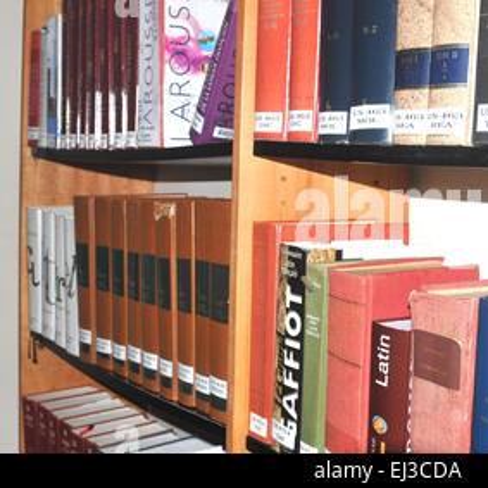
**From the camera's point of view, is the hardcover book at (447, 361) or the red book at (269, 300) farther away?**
red book

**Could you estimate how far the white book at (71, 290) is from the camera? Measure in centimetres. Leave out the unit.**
197.4

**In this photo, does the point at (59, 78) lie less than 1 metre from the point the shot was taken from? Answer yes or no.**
no

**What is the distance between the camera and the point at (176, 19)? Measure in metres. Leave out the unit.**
1.683

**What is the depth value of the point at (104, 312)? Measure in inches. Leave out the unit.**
73.6

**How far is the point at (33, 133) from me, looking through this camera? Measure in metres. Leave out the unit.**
2.045

